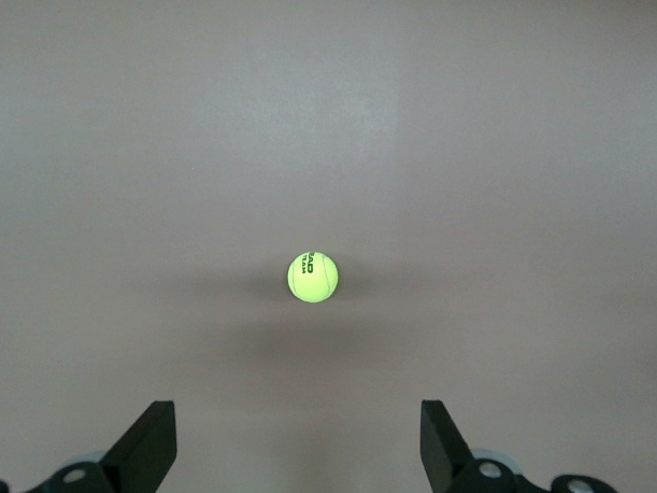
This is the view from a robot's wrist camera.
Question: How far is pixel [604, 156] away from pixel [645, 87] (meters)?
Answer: 0.100

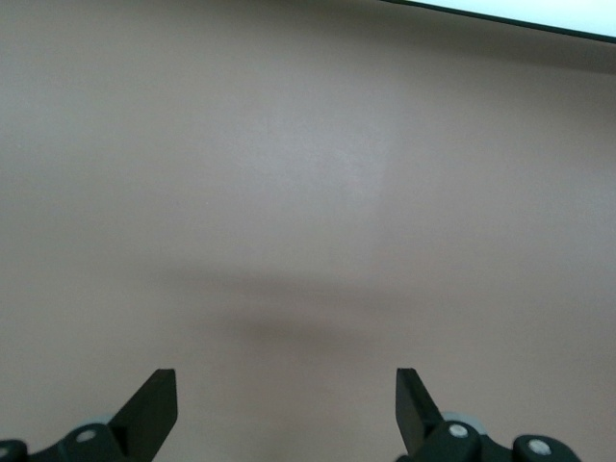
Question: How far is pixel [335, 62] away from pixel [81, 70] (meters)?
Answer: 0.397

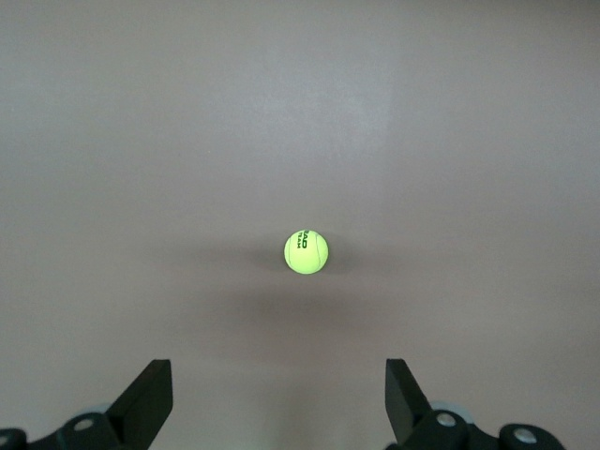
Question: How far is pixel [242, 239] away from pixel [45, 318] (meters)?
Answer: 0.366

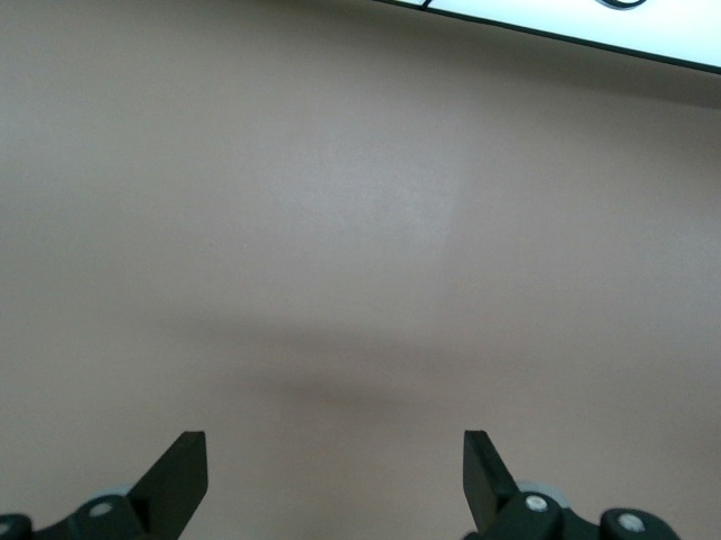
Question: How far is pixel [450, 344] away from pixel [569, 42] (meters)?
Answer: 0.440

